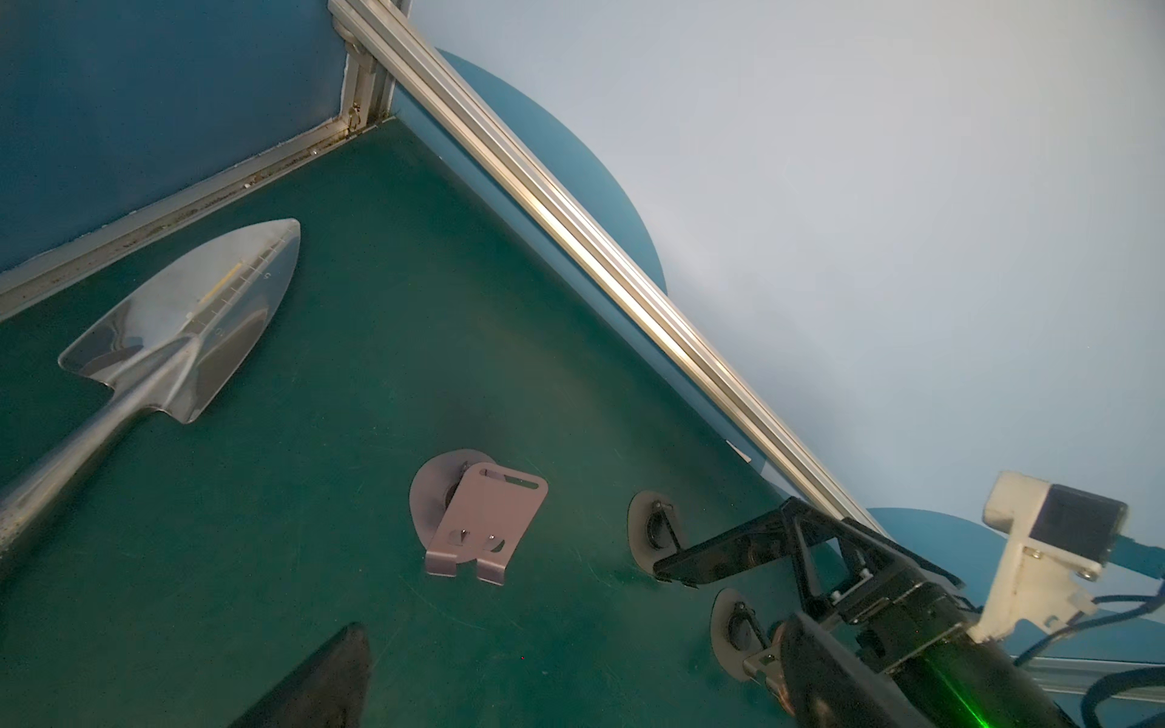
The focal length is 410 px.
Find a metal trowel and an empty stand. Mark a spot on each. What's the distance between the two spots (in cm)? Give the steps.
Metal trowel: pixel (184, 328), depth ≈ 24.9 cm
Empty stand: pixel (485, 523), depth ≈ 27.3 cm
Offset in the image plane ≈ 21.4 cm
Depth offset = 27.3 - 24.9 = 2.4 cm
Total distance = √(offset in the image plane² + depth offset²) = √(21.4² + 2.4²) = 21.5 cm
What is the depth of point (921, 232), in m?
0.330
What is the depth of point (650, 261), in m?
0.438
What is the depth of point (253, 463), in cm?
26.3
